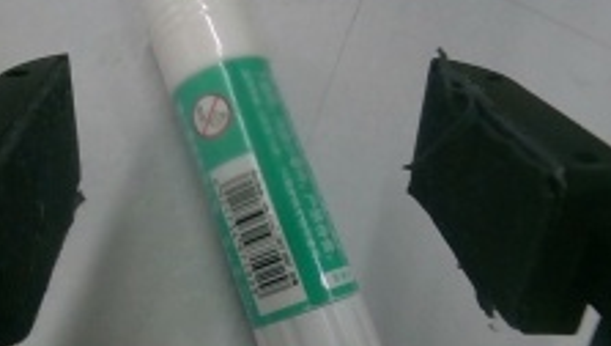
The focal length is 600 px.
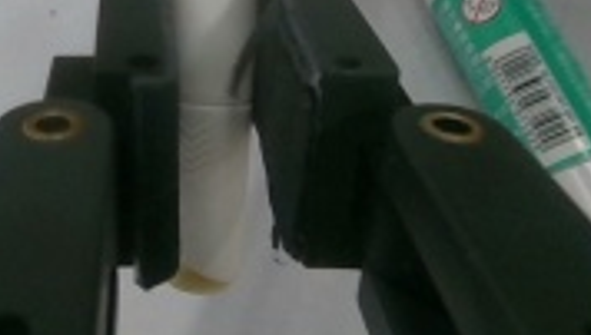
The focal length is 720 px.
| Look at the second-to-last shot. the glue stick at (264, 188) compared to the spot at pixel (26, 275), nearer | the spot at pixel (26, 275) |
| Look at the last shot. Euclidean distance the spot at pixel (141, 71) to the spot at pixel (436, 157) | 3 centimetres |
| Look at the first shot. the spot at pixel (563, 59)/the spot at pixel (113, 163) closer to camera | the spot at pixel (113, 163) |
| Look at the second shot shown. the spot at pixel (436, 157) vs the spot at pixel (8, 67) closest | the spot at pixel (436, 157) |
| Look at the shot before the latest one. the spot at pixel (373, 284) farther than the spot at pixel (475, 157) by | 6 centimetres |
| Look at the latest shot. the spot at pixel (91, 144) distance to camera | 7 centimetres |
